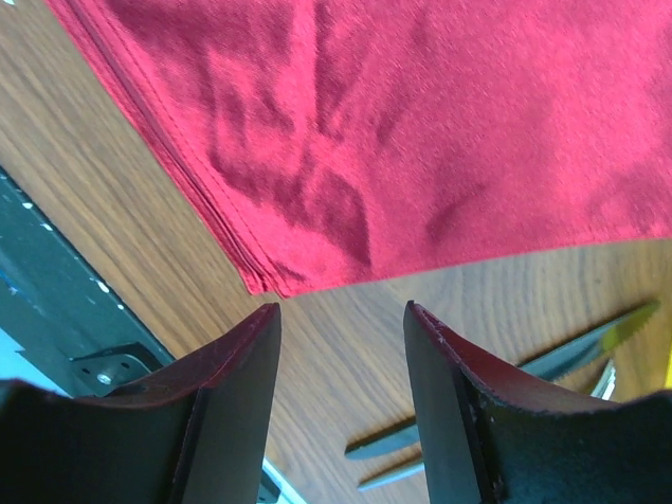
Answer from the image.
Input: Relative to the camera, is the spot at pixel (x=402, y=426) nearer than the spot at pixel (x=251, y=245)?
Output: No.
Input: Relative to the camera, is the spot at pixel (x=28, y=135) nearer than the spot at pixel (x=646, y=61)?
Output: No.
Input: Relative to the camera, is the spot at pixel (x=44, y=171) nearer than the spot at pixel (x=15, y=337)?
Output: Yes.
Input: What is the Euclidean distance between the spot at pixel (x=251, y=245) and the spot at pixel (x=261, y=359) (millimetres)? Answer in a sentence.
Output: I get 89 millimeters.
